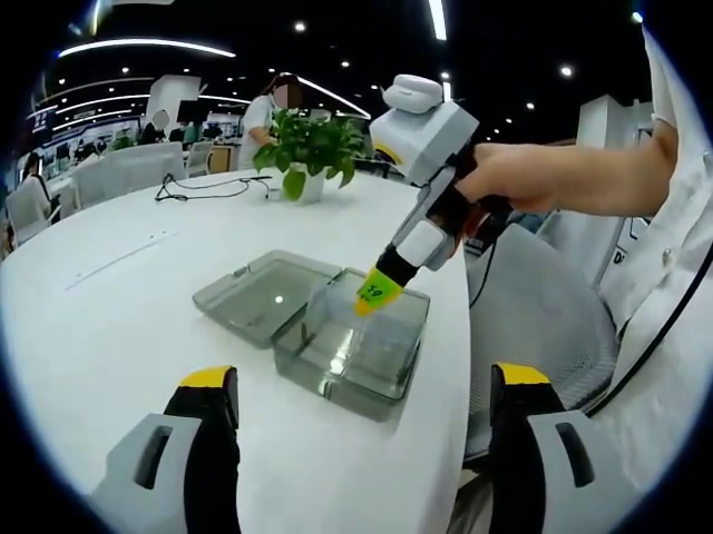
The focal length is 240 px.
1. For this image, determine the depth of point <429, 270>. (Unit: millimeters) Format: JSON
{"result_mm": 464}
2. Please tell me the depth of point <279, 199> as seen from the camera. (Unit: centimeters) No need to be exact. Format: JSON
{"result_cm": 71}
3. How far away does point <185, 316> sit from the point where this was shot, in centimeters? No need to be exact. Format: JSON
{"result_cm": 22}
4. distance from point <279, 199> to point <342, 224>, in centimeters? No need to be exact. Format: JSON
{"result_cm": 26}
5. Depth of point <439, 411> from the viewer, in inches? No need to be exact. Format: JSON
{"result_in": 7}
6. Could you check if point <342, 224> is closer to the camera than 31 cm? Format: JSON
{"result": false}
